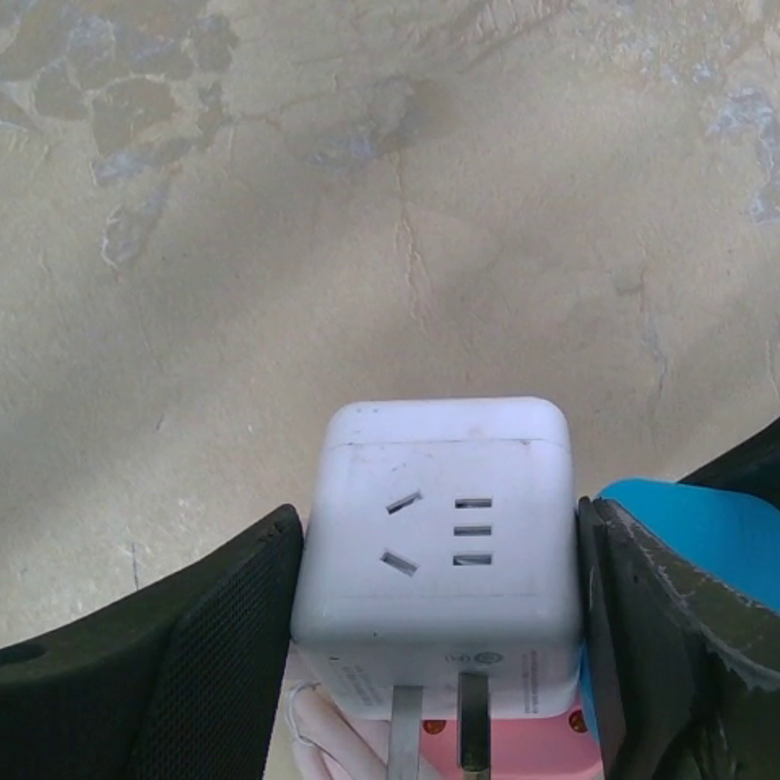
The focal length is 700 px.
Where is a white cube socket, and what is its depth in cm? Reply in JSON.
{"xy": [436, 589], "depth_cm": 13.0}
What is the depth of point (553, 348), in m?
0.262
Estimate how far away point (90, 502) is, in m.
0.227
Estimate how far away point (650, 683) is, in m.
0.106
